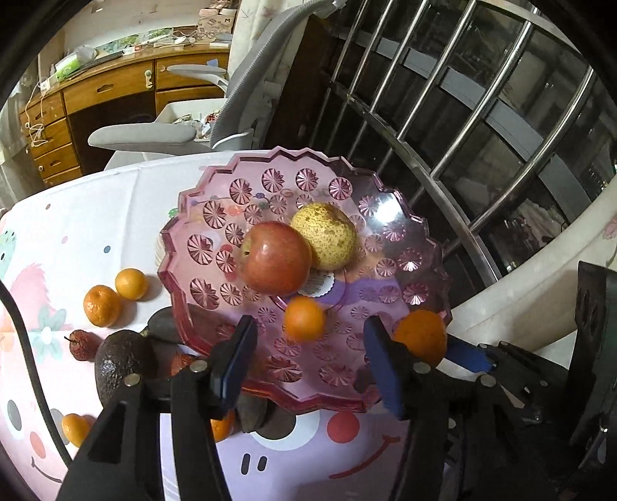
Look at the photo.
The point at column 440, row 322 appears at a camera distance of one hundred thirty-eight millimetres.
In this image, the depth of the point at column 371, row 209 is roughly two hundred eighty-five millimetres.
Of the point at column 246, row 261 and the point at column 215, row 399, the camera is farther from the point at column 246, row 261.
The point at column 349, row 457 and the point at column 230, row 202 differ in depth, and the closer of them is the point at column 349, row 457.
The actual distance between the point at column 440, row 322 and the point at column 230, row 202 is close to two hundred nineteen millimetres.
